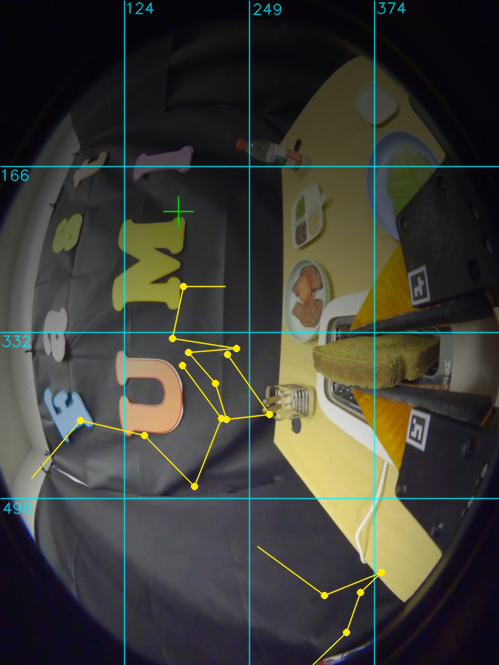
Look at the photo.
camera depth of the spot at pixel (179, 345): 28.6 in
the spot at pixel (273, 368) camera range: 31.3 in
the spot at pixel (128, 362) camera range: 26.8 in
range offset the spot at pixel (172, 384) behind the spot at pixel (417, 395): 25.9 in
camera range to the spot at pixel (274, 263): 31.7 in
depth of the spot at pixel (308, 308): 20.1 in
